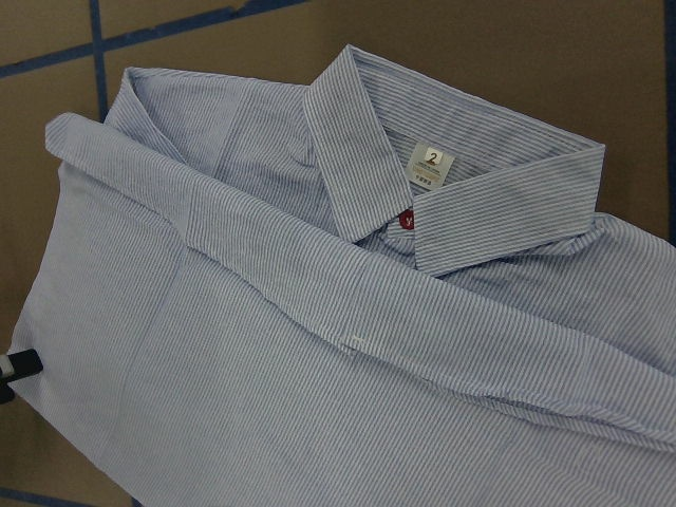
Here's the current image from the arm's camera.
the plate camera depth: not in frame
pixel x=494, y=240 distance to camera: 28.3 centimeters
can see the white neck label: true
